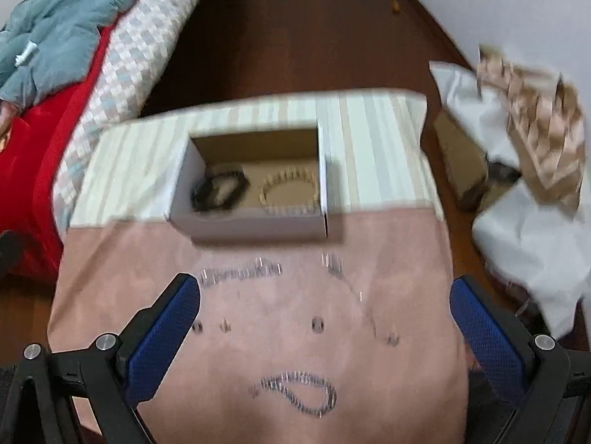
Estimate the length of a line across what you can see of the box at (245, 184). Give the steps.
Physical size ≈ 13.9 cm
Opposite edges: (244, 132), (248, 241)
Size in pixels = √((248 - 244)² + (241 - 132)²) = 109 px
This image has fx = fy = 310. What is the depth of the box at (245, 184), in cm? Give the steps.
Depth = focal length × physical size / size in pixels = 310 × 13.9 / 109 = 39.5 cm
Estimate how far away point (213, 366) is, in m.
0.29
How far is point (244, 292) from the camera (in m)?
0.34
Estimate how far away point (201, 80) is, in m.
1.25
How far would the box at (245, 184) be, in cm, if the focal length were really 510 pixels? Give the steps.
Depth = focal length × physical size / size in pixels = 510 × 13.9 / 109 = 65.0 cm
